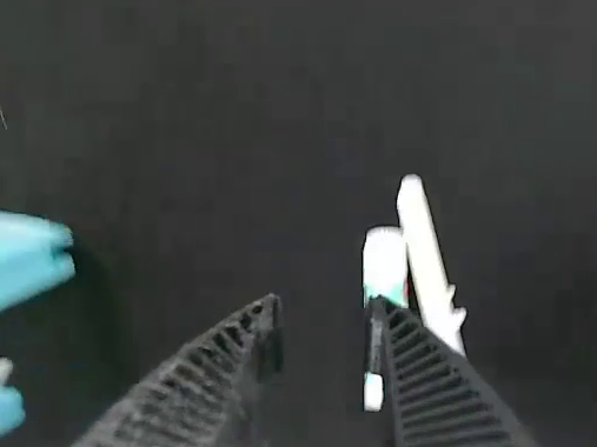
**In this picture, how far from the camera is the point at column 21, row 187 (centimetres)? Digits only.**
30.2

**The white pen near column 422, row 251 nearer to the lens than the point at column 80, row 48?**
Yes.

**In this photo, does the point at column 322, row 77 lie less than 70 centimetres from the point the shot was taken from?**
Yes.

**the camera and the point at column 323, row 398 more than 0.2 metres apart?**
Yes.

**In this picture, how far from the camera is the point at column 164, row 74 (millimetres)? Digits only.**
329

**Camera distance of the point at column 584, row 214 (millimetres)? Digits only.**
289

